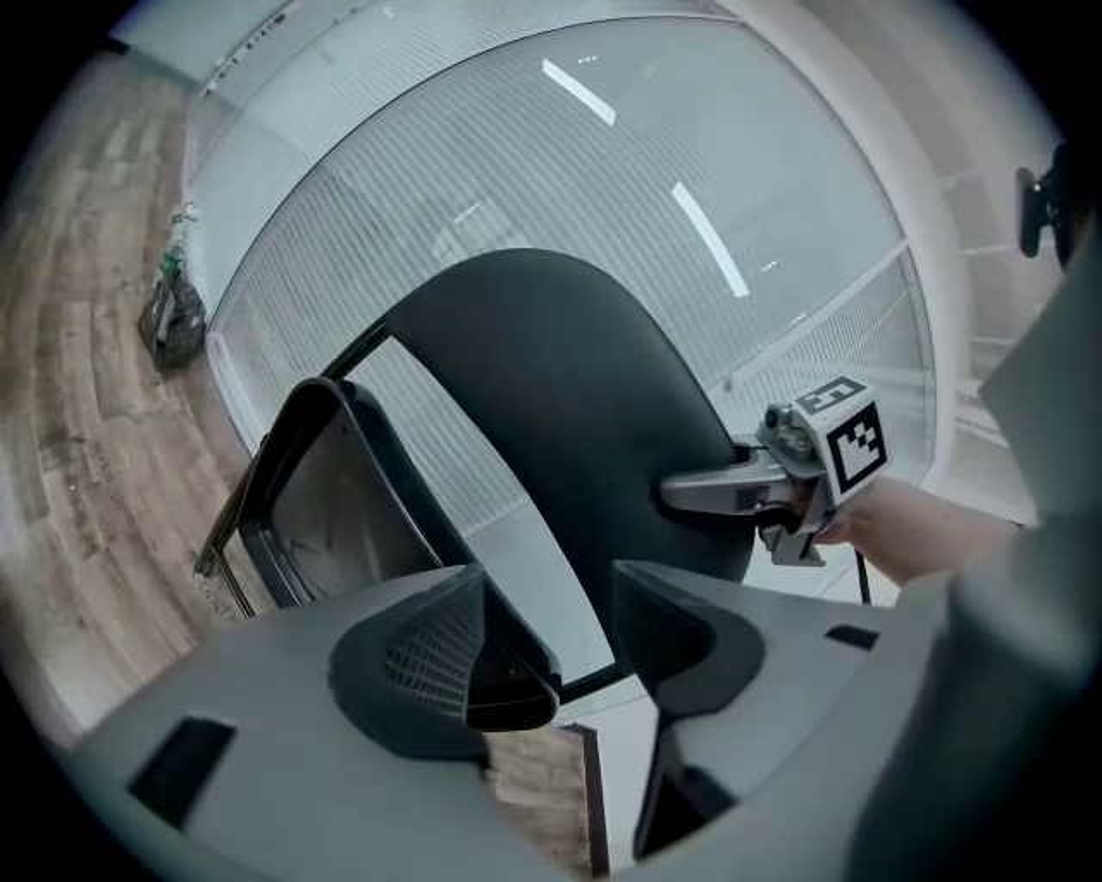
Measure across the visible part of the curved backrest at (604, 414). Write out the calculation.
True size ~ 17.8 cm
Edge pixels: (519, 477), (681, 359)
Size in pixels = sqrt((681 - 519)**2 + (477 - 359)**2) = 200 px
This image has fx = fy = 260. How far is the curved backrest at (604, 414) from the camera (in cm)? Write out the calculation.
Depth = focal length * true size / size in pixels = 260 * 17.8 / 200 = 23.1 cm
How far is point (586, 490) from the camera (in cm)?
22.4
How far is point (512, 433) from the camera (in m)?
0.227
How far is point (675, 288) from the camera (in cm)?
47.6
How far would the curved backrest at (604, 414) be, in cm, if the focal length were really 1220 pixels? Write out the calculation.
Depth = focal length * true size / size in pixels = 1220 * 17.8 / 200 = 108.6 cm
